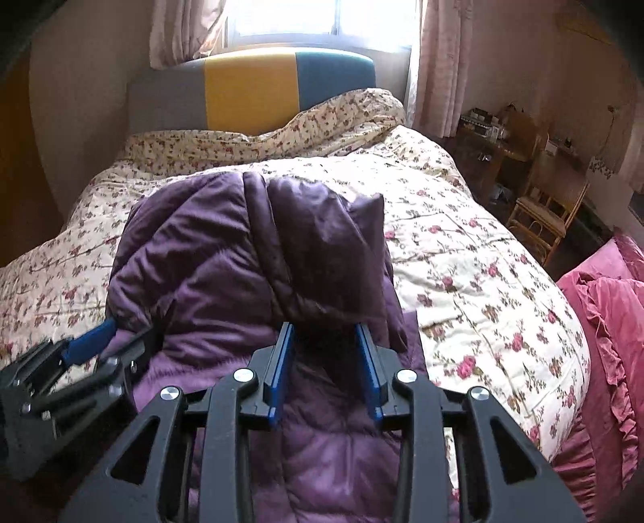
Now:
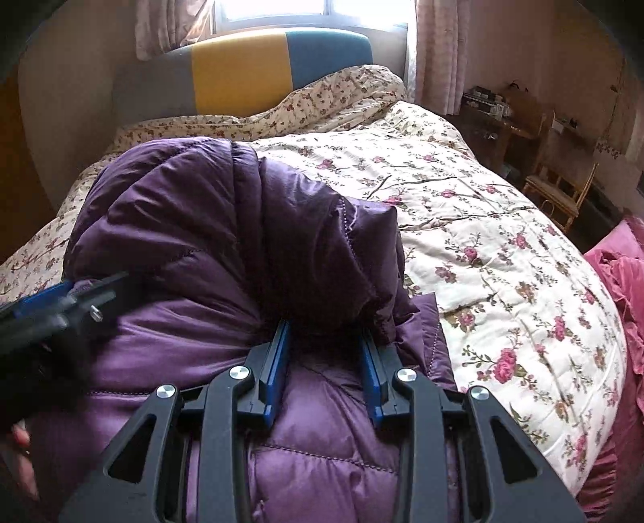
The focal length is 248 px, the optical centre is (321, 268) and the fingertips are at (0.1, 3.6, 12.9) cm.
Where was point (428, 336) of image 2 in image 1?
[412, 340]
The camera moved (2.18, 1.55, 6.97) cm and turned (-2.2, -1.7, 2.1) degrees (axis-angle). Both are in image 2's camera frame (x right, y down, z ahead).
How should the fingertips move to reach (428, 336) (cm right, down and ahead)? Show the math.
In image 1: (412, 340)
Lens distortion: small
Corrected for the turn = (412, 340) rotated by (2.2, 1.7, -2.1) degrees = (422, 327)
Disparity in y = 327 - 336 = -9 px, too small to triangulate
Depth ≈ 11.7 cm
Right of the camera ≈ 5.5 cm
Down from the camera ≈ 3.6 cm
From the fingertips = (right, down, depth) - fingertips = (5.5, 3.6, 11.7) - (0.1, 3.6, 12.9) = (5.4, 0.0, -1.2) cm
Would the fingertips close on that exact spot? no
